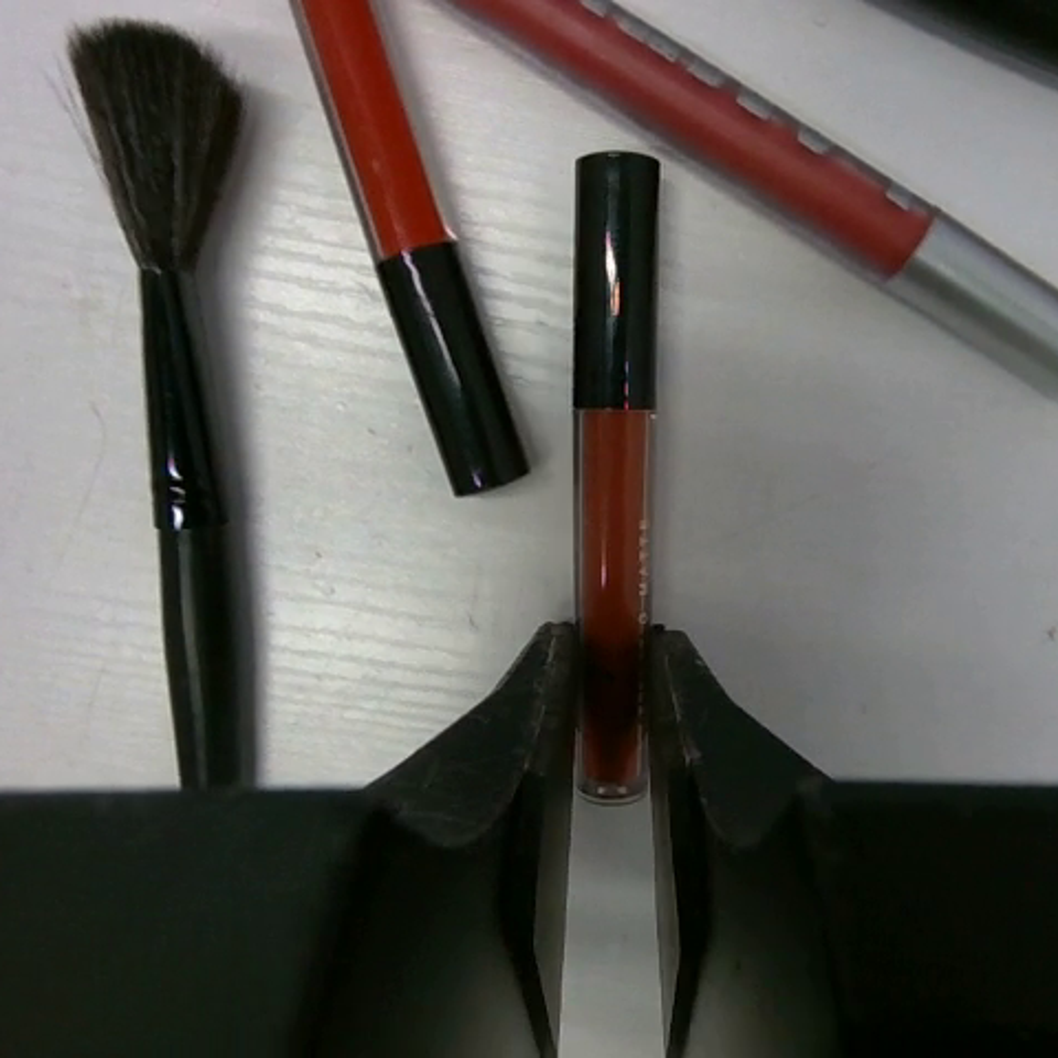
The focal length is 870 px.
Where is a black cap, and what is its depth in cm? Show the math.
Pixel: (616, 186)
Opposite edges: (614, 409), (616, 153)
Span in pixels = √((616 - 614)² + (409 - 153)²) = 256 px
True span ≈ 3.8 cm
Depth = focal length × true span / span in pixels = 870 × 3.8 / 256 = 12.9 cm
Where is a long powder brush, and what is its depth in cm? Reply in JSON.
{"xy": [162, 100], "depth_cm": 12.3}
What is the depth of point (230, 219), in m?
0.138
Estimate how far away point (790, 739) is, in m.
0.154
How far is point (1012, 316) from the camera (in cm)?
13.5
